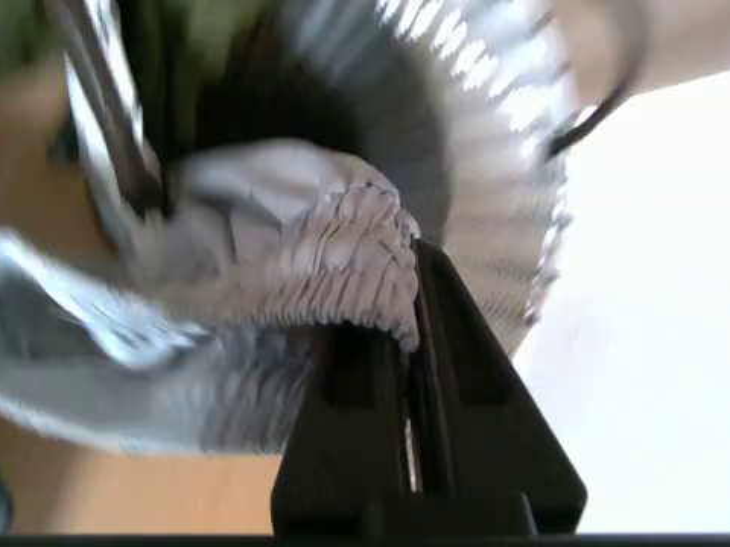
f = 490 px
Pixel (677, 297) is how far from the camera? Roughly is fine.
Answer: 69 cm.
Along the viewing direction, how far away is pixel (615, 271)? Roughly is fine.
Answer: 78 cm.
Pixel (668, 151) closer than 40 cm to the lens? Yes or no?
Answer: No.
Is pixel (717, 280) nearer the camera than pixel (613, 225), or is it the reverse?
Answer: Pixel (717, 280).
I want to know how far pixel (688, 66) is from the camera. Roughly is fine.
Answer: 72 cm.
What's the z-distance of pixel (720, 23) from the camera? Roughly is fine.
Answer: 65 cm.
